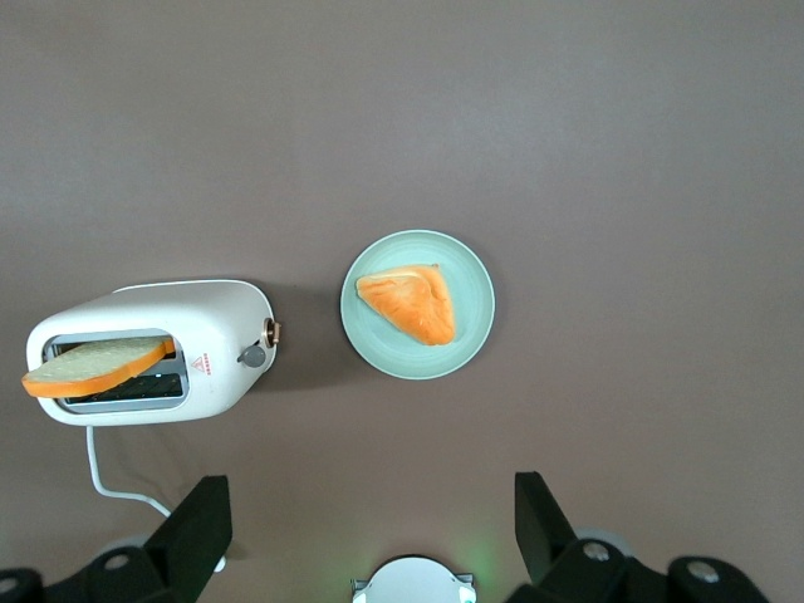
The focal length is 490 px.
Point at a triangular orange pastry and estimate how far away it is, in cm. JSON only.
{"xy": [407, 302], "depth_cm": 60.4}
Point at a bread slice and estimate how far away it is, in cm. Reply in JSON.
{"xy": [93, 364], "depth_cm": 46.5}
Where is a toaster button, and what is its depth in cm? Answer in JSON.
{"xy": [254, 357], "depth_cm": 51.7}
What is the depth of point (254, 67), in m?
0.590
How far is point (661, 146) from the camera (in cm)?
60.8
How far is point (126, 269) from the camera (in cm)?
64.2
